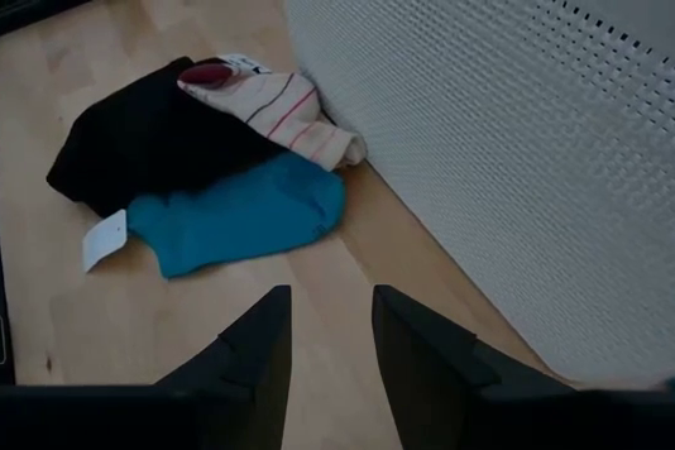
Q1. The white tag at pixel (x=105, y=239) from the black garment at pixel (x=153, y=143), distance, in centimeters? No need to be exact.
A1. 8 cm

Q2. wondering how long the light blue garment at pixel (x=271, y=207) is
Answer in centimeters. No need to be exact.
A2. Roughly 16 cm at its longest.

